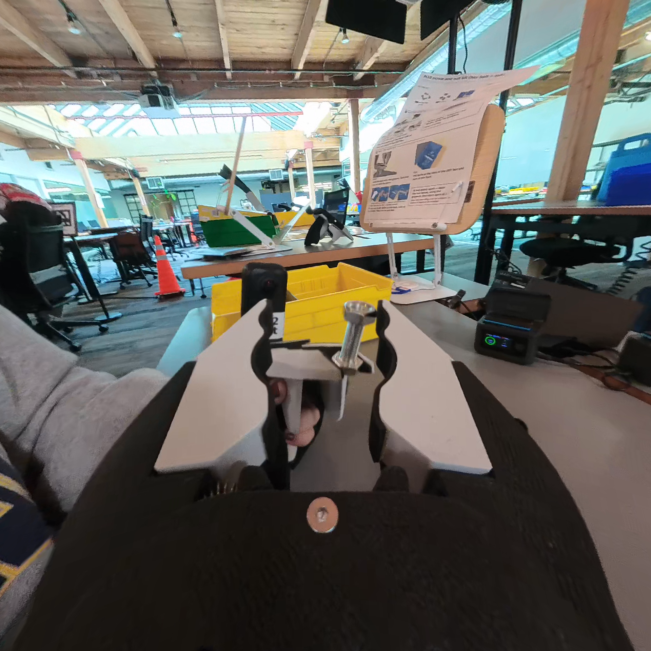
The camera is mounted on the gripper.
Find the depth of the spot at (75, 9). Tell me briefly. -> It's about 347.0 cm away.
Tell me the distance from the viewpoint to the spot at (282, 468). Tell me briefly. -> Maybe 25.8 cm.
Depth of the spot at (345, 233) from the viewer? Tell me briefly. -> Its depth is about 90.5 cm.
I'm checking: the spot at (423, 391) further than 3 cm from the camera? -> Yes
How far is the spot at (128, 354) from where the picture was taken? Tell me briefly. -> Roughly 201.4 cm.
Compute the depth of the spot at (68, 224) in camera coordinates. Tell me briefly. -> The spot at (68, 224) sits about 244.1 cm away.
